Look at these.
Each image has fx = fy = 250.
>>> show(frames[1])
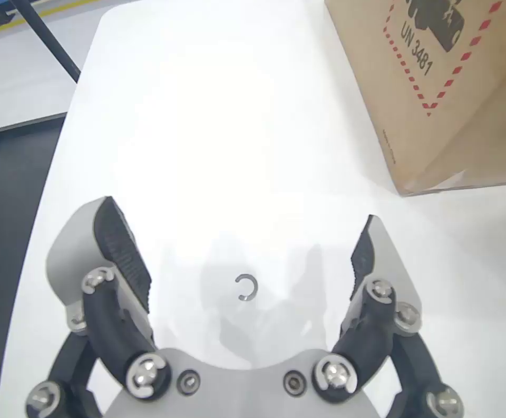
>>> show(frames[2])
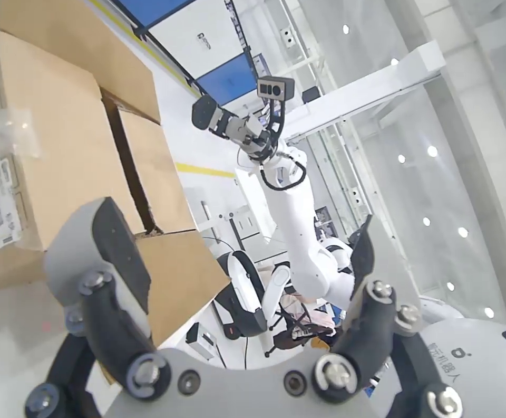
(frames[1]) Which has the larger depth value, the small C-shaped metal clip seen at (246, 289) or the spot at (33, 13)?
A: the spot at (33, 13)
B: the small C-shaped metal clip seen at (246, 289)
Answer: A
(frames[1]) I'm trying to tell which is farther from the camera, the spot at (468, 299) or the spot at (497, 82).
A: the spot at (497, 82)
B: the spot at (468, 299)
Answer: B
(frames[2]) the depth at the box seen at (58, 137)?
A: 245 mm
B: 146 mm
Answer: A
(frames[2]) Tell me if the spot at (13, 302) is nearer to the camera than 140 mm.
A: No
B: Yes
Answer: A
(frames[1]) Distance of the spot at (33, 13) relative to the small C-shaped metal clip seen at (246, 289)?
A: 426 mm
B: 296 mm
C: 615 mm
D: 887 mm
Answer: C
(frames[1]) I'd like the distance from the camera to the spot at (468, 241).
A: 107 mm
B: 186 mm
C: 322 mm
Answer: B
